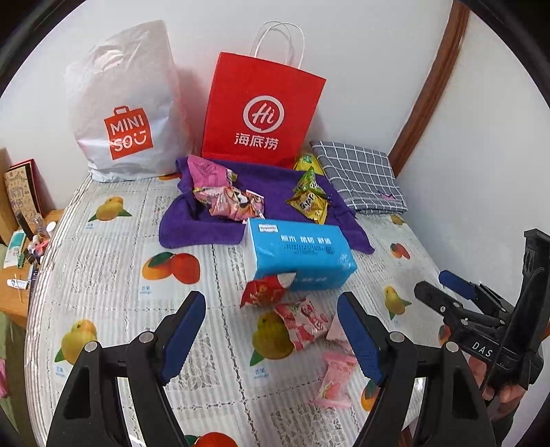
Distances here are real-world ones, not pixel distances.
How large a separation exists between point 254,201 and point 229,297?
18.2 centimetres

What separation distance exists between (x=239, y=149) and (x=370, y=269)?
1.215 feet

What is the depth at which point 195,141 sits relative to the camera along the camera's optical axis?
46.9cm

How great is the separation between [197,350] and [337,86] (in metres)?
0.659

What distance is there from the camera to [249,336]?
0.766ft

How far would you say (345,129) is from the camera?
0.573 metres

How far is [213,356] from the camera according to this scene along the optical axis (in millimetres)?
203

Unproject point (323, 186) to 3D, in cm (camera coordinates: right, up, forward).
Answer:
(12.8, 12.9, 49.6)

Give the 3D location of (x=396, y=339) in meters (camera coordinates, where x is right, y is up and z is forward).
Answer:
(0.051, -0.041, 0.068)

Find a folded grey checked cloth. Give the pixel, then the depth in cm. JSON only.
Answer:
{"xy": [361, 175], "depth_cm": 57.9}

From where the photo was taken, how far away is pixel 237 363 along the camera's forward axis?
0.669 ft

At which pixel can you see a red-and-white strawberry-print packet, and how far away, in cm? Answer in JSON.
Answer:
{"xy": [303, 323], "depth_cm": 24.1}

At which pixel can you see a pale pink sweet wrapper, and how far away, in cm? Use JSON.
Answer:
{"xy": [335, 382], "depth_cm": 19.2}

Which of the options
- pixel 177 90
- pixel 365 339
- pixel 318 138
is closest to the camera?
pixel 365 339

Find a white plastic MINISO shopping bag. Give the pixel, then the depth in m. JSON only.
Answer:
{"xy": [127, 113], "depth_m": 0.255}

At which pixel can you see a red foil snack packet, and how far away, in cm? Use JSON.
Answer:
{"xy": [263, 291], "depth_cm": 23.5}

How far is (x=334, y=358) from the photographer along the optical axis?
0.716 ft

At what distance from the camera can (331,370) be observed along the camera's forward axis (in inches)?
8.15

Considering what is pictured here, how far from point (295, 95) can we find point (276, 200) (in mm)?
230

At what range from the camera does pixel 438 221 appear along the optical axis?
573 mm

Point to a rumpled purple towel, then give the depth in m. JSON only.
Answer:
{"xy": [206, 227], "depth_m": 0.291}

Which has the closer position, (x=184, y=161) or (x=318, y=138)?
(x=184, y=161)

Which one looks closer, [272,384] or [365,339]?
[365,339]
